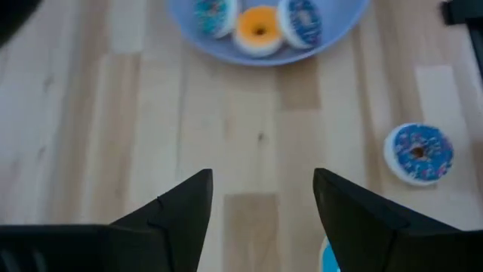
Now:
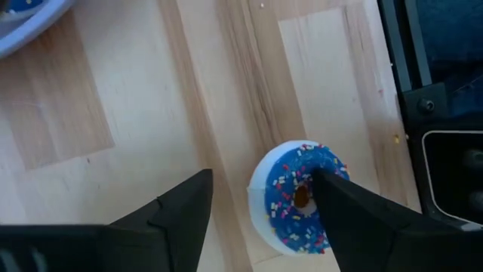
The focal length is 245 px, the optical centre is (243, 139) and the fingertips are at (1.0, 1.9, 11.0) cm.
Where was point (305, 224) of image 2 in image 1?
[421, 165]
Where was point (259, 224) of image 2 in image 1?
[388, 159]
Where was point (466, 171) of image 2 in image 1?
out of view
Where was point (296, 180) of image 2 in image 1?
[415, 143]
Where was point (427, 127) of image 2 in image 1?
out of view
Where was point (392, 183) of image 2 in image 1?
out of view
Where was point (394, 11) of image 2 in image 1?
out of view
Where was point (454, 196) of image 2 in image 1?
out of view
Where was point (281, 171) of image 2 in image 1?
[404, 136]
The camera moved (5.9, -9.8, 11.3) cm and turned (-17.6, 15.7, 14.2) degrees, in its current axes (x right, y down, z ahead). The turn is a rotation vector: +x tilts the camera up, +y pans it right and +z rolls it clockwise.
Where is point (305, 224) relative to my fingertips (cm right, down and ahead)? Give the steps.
In image 1: (421, 165)
Lens distortion: small
Without the rotation = (421, 165) rotated by (17.6, -15.7, -14.2) degrees = (330, 58)
Disparity in y = 58 − 224 = -166 px
Pixels from centre = 58 − 139 = -81 px
Depth = (focal length × move down − pixels from centre × move ahead) ÷ disparity = (245 × (-9.8) − (-81) × 11.3) ÷ (-166) = (-2401 − (-915.3)) ÷ (-166) = -1485.7 ÷ (-166) = 9.0 cm
Right of the camera = (x − centre x) × depth ÷ focal length = (305 − 243) × 9.0 ÷ 245 = 2.3 cm
Down from the camera = (y − centre y) × depth ÷ focal length = (224 − 139) × 9.0 ÷ 245 = 3.1 cm
From the fingertips = (right, down, depth) − fingertips = (2.3, 3.1, 9.0) − (1.0, 1.9, 11.0) = (1.3, 1.2, -2.0) cm
Between the fingers? yes
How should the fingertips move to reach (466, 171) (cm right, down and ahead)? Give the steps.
In image 1: out of view, so can't triangulate
Depth by eye ≈ 10.3 cm
Right of the camera = (x − centre x) × depth ÷ focal length = (466 − 243) × 10.3 ÷ 245 = 9.4 cm
Down from the camera = (y − centre y) × depth ÷ focal length = (171 − 139) × 10.3 ÷ 245 = 1.3 cm
From the fingertips = (right, down, depth) − fingertips = (9.4, 1.3, 10.3) − (1.0, 1.9, 11.0) = (8.4, -0.6, -0.7) cm
Between the fingers? no
